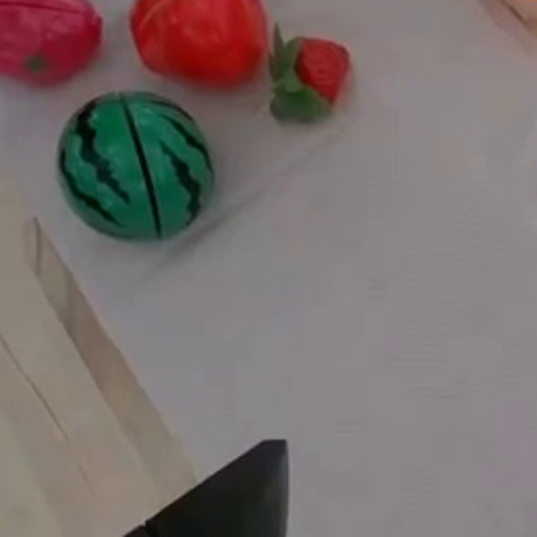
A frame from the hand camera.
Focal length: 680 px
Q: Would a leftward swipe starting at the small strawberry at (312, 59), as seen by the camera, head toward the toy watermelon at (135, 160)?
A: yes
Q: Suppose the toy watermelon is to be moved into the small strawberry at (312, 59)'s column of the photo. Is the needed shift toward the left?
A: no
